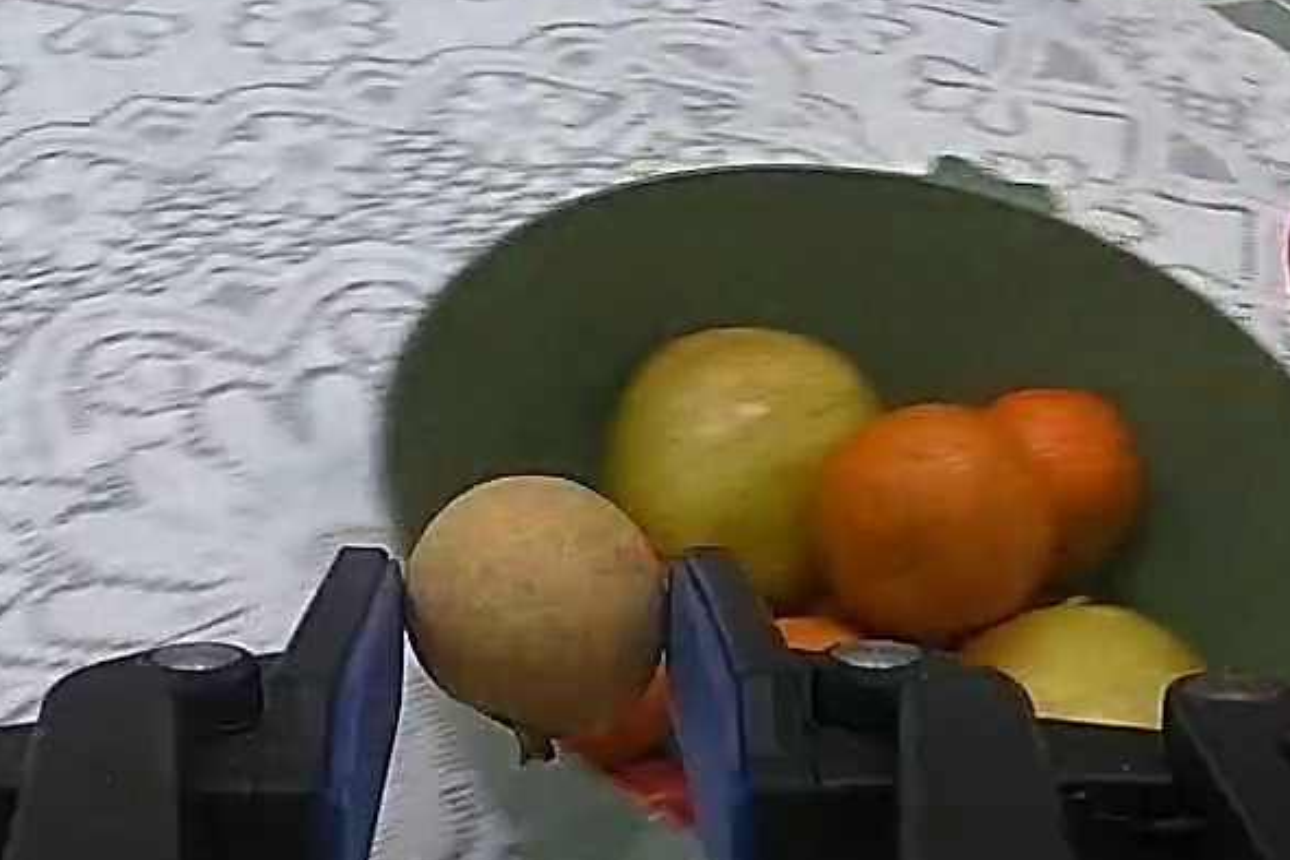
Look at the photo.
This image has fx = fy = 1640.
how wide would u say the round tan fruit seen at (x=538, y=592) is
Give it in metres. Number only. 0.025
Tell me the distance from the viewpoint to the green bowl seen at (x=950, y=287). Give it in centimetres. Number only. 37.9
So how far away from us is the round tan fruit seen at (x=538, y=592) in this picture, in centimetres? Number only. 14.4
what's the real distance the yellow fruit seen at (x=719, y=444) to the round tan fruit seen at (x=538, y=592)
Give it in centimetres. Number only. 19.7
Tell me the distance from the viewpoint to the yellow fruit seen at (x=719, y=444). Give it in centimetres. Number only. 33.7
